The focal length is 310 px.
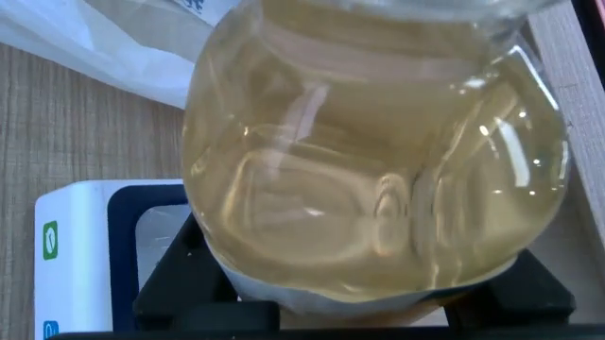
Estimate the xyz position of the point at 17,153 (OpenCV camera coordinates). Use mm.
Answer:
(-163, -9, 170)

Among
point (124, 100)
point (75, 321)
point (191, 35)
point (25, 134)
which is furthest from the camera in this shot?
point (191, 35)

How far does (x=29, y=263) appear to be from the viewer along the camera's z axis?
16.4 cm

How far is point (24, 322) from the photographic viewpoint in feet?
0.518

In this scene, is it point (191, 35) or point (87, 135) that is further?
point (191, 35)

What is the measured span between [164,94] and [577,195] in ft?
0.937

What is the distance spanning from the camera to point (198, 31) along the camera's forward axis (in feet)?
0.924

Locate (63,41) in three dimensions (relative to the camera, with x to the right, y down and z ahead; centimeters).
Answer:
(-11.4, -6.0, 14.2)

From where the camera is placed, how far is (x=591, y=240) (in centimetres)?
21.3

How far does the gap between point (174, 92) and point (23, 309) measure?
0.462ft

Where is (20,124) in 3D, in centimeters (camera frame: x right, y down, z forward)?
(-16.5, -2.6, 17.4)

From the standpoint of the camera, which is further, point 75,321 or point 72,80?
point 72,80

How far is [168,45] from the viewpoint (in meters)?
0.255

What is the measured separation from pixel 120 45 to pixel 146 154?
0.281ft

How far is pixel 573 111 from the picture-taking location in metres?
0.209

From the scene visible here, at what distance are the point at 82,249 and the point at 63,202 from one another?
0.029 meters

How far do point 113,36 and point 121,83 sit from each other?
0.025m

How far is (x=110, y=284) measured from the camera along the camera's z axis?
14.2 centimetres

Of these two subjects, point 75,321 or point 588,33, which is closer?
point 75,321

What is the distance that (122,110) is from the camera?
21.8 cm

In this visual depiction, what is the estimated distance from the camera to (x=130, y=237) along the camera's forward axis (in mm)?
153

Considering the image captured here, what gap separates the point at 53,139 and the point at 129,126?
4.7 centimetres

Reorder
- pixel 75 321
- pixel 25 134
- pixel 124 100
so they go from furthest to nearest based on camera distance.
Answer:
1. pixel 124 100
2. pixel 25 134
3. pixel 75 321
